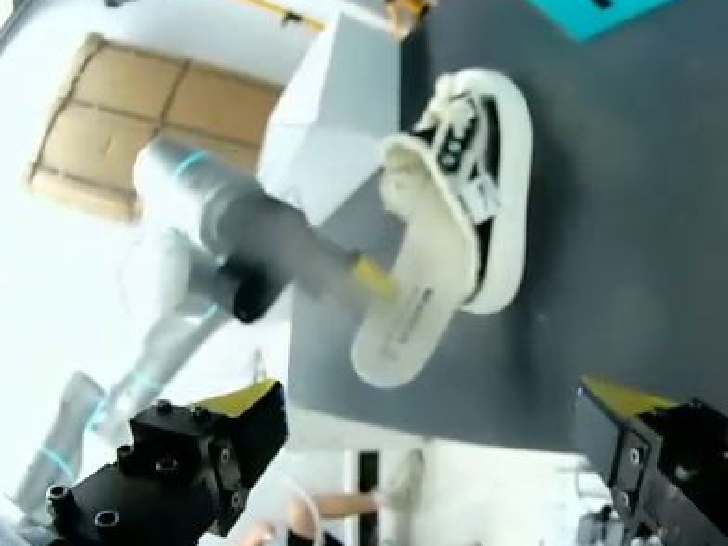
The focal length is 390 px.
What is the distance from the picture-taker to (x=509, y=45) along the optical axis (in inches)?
15.13

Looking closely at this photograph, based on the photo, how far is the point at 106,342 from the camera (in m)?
1.302

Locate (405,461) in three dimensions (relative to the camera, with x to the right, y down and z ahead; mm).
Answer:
(148, 794, 1522)

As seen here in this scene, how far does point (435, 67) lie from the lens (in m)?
0.529

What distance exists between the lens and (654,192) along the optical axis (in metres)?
0.219

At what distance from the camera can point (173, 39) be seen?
1624 mm

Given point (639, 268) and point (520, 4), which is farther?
point (520, 4)

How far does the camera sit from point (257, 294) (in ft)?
1.143

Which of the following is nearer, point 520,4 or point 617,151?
point 617,151

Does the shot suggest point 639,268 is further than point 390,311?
No

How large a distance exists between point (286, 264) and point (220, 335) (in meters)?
1.355

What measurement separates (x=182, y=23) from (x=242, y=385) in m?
1.843

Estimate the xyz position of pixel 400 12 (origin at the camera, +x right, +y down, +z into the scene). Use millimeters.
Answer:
(158, -1566, 2003)

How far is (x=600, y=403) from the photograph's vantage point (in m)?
0.082

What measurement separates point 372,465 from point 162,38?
2412 millimetres

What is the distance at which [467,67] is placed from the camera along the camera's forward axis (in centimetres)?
45.5

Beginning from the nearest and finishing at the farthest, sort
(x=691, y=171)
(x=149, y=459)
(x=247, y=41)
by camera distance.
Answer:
(x=149, y=459), (x=691, y=171), (x=247, y=41)

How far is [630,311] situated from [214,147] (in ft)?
5.442

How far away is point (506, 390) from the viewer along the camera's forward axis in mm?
315

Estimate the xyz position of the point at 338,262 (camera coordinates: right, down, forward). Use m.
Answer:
(-0.021, -0.009, 0.334)

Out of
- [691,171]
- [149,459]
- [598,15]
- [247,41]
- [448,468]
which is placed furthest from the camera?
[247,41]

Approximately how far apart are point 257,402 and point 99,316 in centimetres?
159.5

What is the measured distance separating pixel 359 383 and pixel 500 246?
0.319 meters
